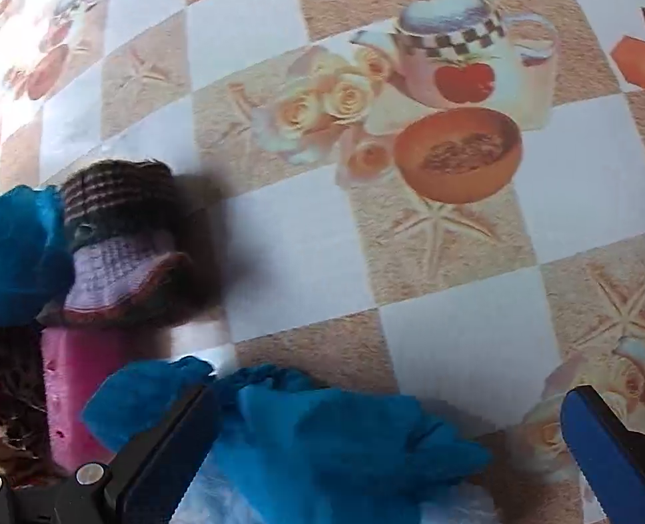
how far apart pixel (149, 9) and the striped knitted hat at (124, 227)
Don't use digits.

six inches

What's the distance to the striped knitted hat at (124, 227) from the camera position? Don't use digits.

six inches

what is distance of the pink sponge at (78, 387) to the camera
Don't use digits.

six inches

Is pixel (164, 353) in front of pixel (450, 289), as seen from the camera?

no

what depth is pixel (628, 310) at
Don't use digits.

five inches

